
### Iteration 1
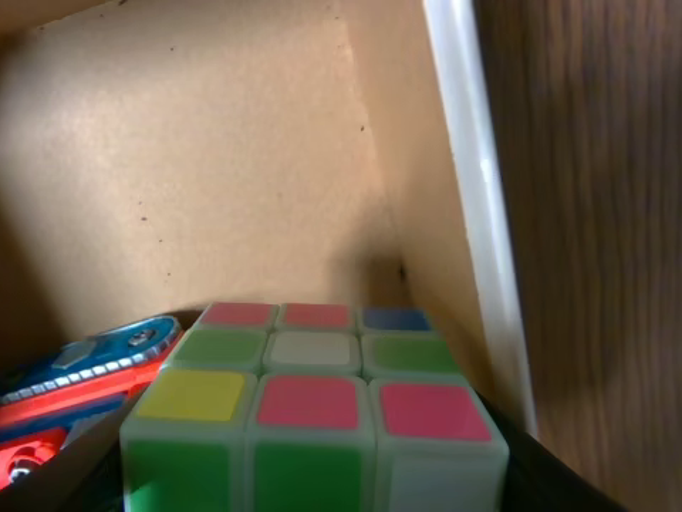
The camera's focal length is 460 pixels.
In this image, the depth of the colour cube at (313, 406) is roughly 7 cm.
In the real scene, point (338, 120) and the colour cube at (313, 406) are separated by 12 cm, point to point.
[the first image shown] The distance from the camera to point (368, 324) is 10 cm.

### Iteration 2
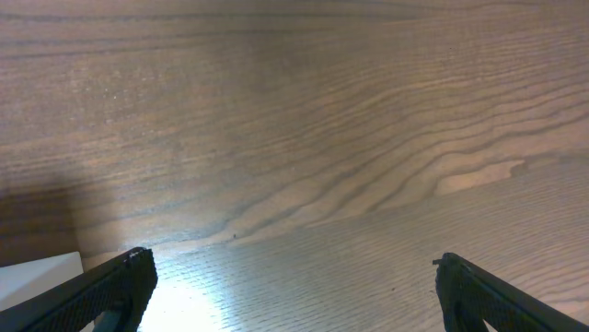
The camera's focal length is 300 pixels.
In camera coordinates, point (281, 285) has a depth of 29 cm.
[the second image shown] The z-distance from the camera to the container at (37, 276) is 21 cm.
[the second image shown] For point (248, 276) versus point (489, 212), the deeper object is point (489, 212).
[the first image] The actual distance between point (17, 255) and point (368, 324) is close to 15 cm.
